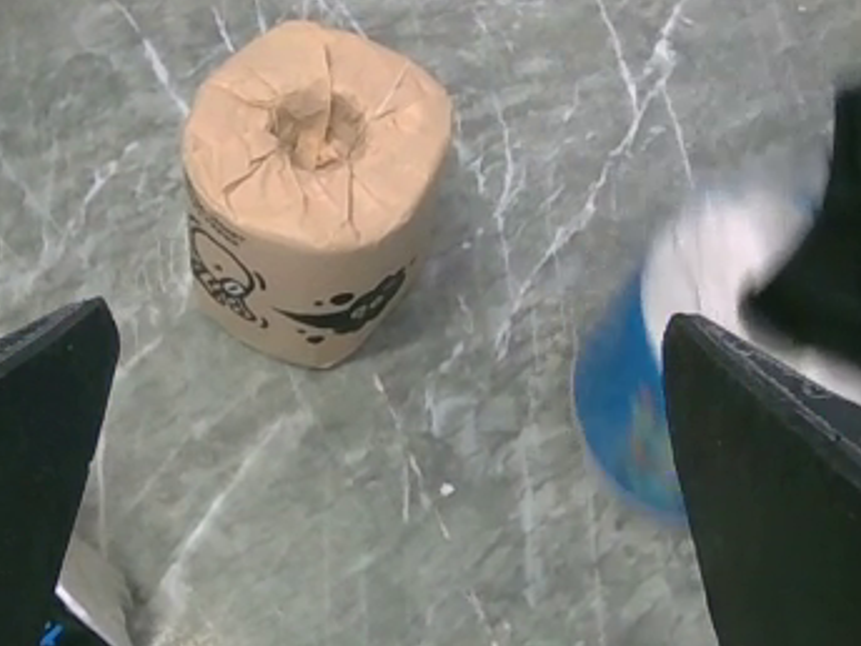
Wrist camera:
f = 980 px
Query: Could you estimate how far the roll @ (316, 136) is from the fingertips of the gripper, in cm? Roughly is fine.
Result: 24 cm
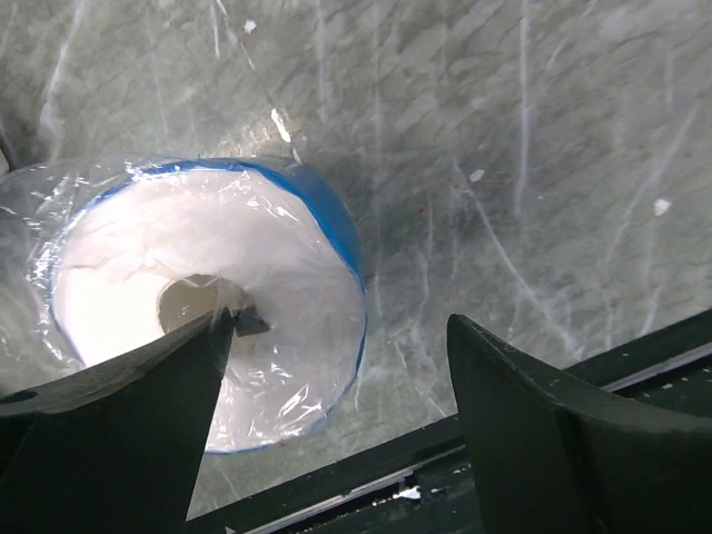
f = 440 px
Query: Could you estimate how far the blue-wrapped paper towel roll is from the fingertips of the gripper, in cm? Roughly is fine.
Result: 6 cm
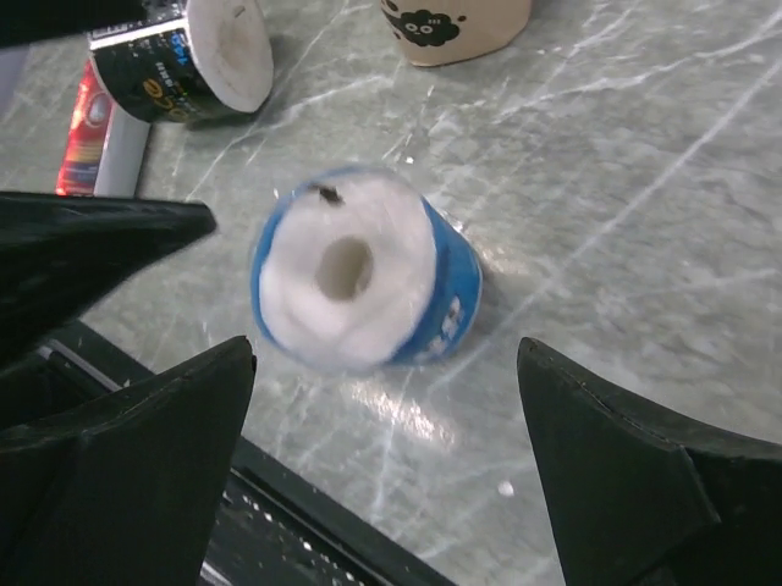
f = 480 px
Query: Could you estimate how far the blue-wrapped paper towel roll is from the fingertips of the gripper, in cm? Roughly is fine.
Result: 11 cm
